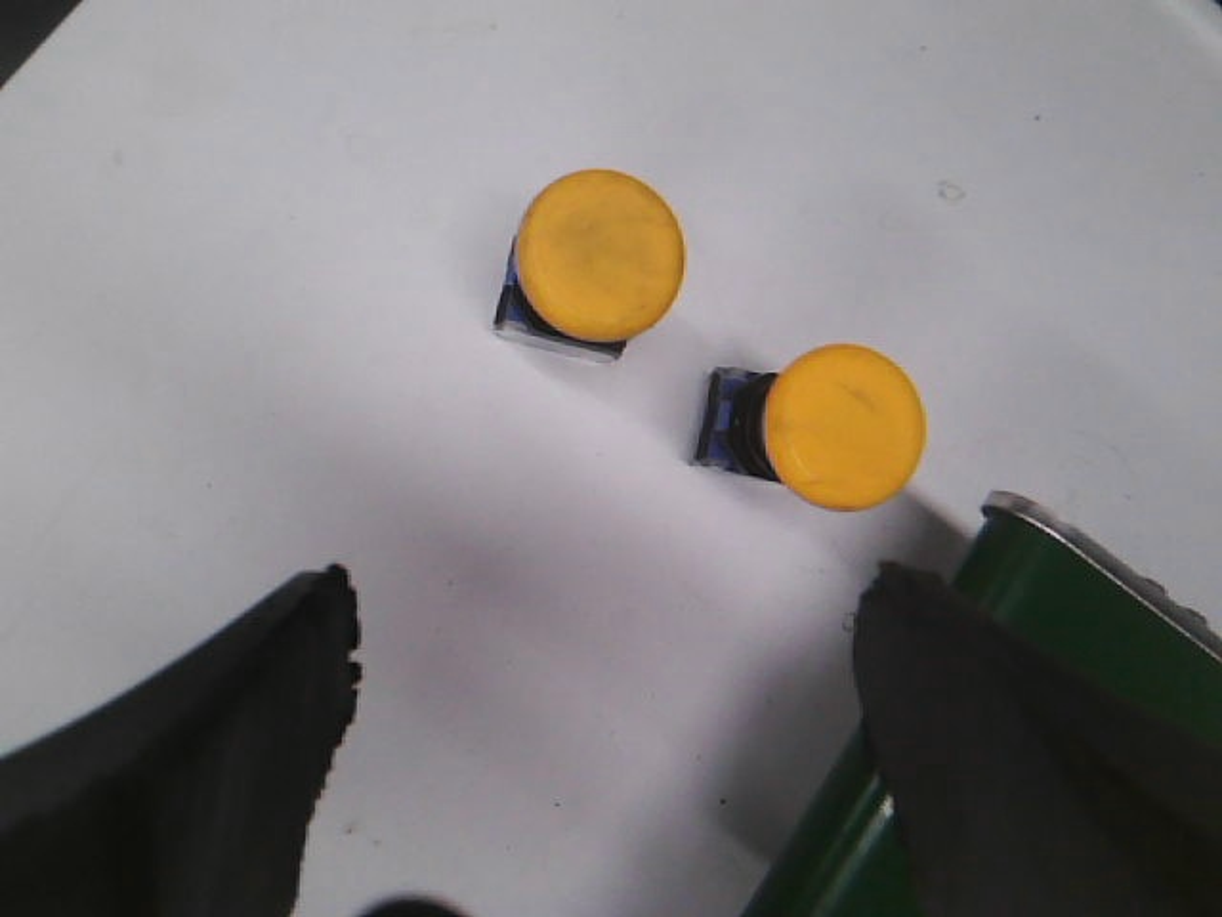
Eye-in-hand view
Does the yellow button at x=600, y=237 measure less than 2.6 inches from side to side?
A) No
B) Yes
B
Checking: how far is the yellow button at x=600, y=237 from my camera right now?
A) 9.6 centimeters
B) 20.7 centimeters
B
